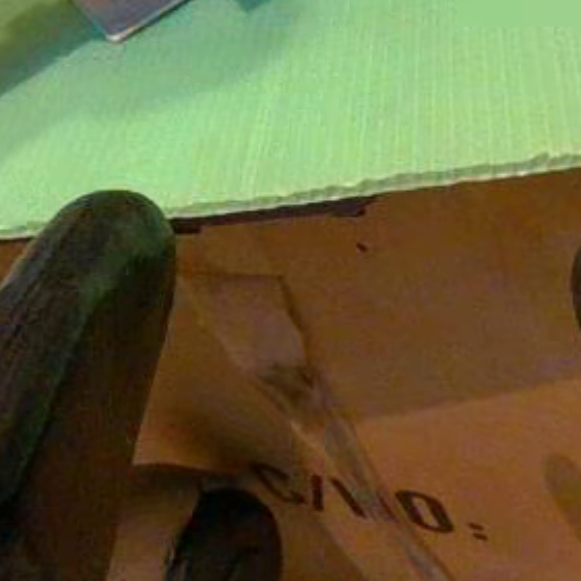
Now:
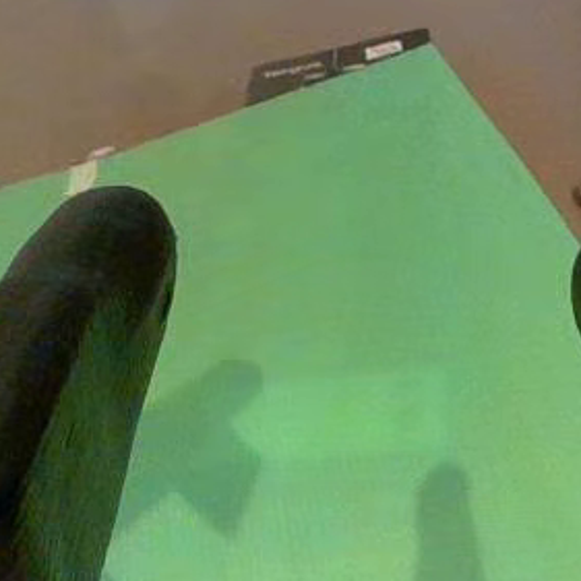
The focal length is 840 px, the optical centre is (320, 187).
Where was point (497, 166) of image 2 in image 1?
out of view
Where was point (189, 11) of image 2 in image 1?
out of view
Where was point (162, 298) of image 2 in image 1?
on the gripper
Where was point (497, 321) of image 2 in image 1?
out of view
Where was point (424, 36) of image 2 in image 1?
out of view
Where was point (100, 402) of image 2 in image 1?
on the gripper
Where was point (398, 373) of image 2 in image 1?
out of view
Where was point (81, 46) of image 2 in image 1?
out of view
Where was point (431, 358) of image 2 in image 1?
out of view
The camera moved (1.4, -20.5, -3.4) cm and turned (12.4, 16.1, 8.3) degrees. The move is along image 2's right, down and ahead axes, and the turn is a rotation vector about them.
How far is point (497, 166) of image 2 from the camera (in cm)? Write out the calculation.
In image 1: out of view, so can't triangulate
Depth by eye ≈ 43.6 cm
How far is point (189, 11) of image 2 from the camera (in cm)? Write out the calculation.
In image 1: out of view, so can't triangulate
Depth by eye ≈ 87.1 cm
